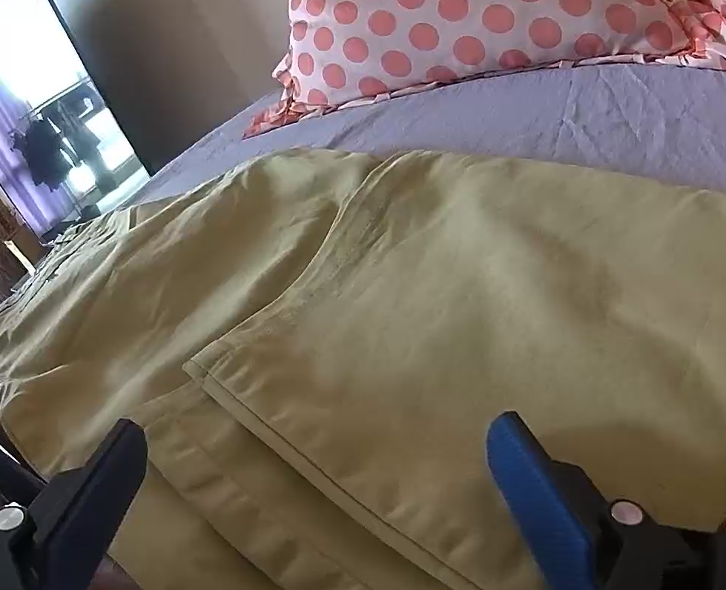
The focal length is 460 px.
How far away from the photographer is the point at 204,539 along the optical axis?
0.123 metres

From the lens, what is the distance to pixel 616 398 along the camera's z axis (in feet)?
0.388

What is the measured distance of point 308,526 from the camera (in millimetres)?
117

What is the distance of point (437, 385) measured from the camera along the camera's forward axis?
0.481ft

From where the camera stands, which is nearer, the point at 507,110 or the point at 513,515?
the point at 513,515

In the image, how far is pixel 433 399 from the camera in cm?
14.3

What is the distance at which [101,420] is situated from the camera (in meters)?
0.186

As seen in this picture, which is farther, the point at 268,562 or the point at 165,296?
the point at 165,296

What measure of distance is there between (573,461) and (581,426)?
0.038ft

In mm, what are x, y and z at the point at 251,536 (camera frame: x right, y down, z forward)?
(-31, 71, 118)

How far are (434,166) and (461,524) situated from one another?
18.5 cm

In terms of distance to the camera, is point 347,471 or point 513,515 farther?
point 347,471

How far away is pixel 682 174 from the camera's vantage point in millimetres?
182

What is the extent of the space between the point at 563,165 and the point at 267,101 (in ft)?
1.719

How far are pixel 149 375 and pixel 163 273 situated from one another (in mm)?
81

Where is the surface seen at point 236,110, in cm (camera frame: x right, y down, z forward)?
(-24.5, -36.9, 83.0)

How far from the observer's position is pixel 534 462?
90 mm

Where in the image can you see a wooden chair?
(5,439)

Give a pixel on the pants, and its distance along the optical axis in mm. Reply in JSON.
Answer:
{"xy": [468, 333], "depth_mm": 157}
